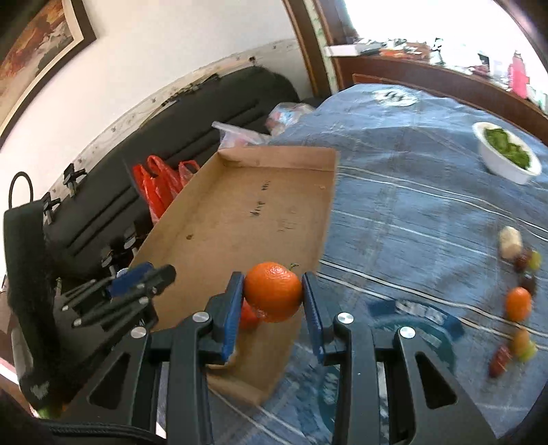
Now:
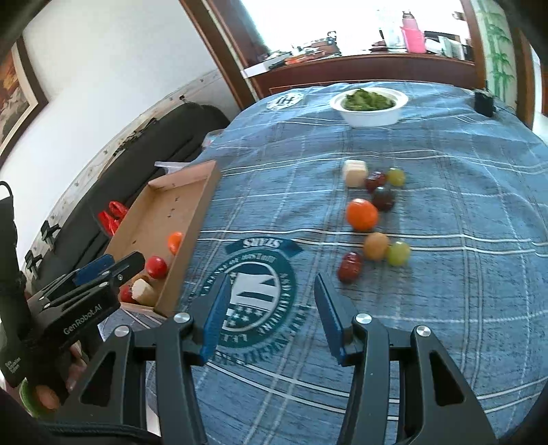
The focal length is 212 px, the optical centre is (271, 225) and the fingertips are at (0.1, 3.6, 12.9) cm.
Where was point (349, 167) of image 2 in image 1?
[512, 237]
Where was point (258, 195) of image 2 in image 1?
[405, 229]
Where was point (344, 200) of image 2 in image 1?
[498, 274]
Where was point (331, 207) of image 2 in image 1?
[489, 280]
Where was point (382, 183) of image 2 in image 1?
[526, 265]
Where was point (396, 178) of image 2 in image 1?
[535, 261]
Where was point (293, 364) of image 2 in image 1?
out of view
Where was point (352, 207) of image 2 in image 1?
[517, 295]
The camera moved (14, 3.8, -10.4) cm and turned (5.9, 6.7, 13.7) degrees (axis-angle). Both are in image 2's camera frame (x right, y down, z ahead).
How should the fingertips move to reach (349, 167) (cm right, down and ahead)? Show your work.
Same point in image 1: (512, 237)
Lens distortion: too large to triangulate
Depth ~ 24.0 cm
Right of the camera ~ 9.6 cm
Down from the camera ~ -7.2 cm
Offset = (right, down, depth) - fingertips = (9.6, -7.2, 24.0) - (0.1, 3.6, 12.9) = (9.5, -10.8, 11.1) cm
Between the fingers? no
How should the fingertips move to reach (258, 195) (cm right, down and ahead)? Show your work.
Same point in image 1: (405, 229)
Lens distortion: too large to triangulate
Depth ~ 31.5 cm
Right of the camera = (x - centre x) * depth / focal length = (258 - 271) * 31.5 / 212 = -1.9 cm
Down from the camera = (y - centre y) * depth / focal length = (195 - 225) * 31.5 / 212 = -4.5 cm
Offset = (right, down, depth) - fingertips = (-1.9, -4.5, 31.5) - (0.1, 3.6, 12.9) = (-2.0, -8.1, 18.6) cm
Between the fingers? no
